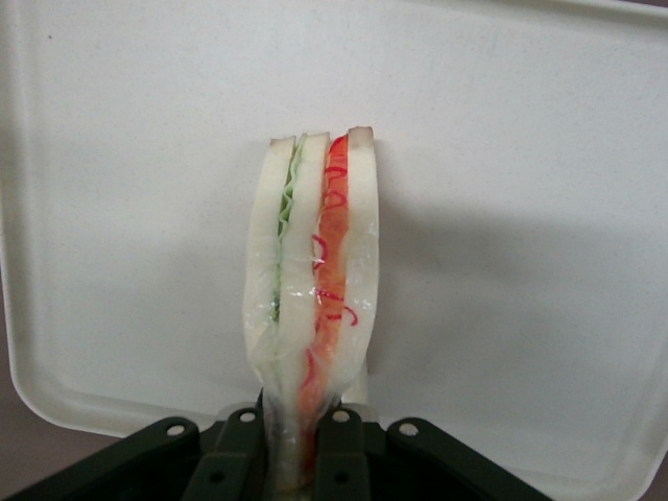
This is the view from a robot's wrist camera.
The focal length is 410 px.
how far is it the sandwich seen at (314, 283) to the tray seen at (501, 209)
Answer in a sentence. -> The estimated distance from the tray seen at (501, 209) to the sandwich seen at (314, 283) is 114 mm.
Say whether the tray seen at (501, 209) sits closer to the lens than the sandwich seen at (314, 283) does. Yes or no? -> No.
Under 90 mm from the camera, the spot at (173, 137)? Yes or no? -> No.
is the spot at (630, 44) more distant from the lens than the spot at (157, 380)
Yes or no? -> No.
Determine the distance from the spot at (139, 295) to the spot at (630, 44). Answer in a sentence. -> The estimated distance from the spot at (630, 44) to the spot at (139, 295) is 274 mm.
How far away from the viewer does the spot at (422, 96) sit? Answer in a sentence. -> From where the picture was taken, the spot at (422, 96) is about 191 mm away.
I need to know: is the spot at (574, 329) over 550 mm from the camera? Yes or no? -> No.
i need the depth for the spot at (139, 295)
Answer in a sentence. -> Judging by eye, the spot at (139, 295) is 230 mm from the camera.
